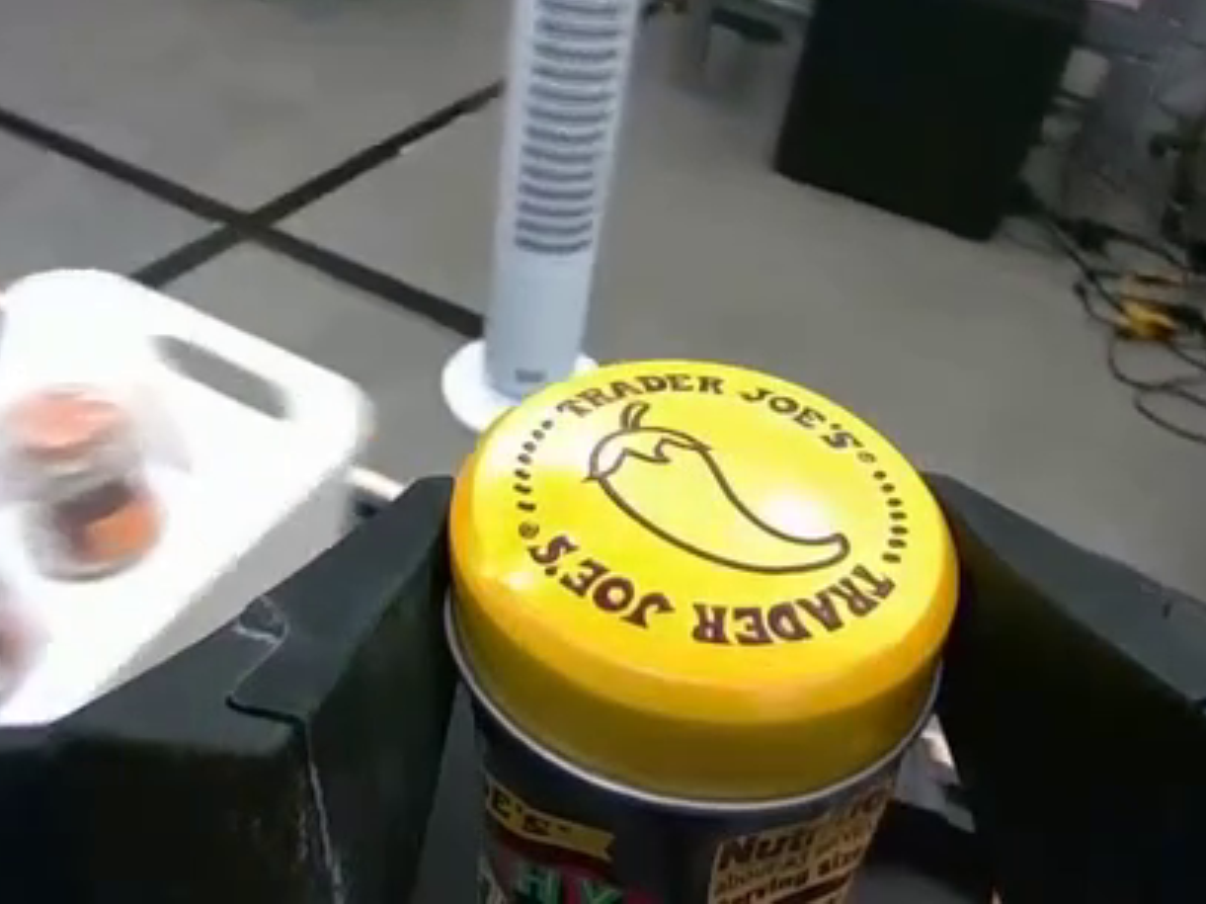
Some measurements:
- The spice jar at (x=72, y=431) to the yellow lid at (x=706, y=567), how far, in inches?
- 11.5 inches
- To grasp the yellow lid at (x=706, y=567), what opening width is needed, in inches?
- 1.7 inches
- How big is the spice jar at (x=72, y=431) along its longest side, in inches?
- 2.5 inches
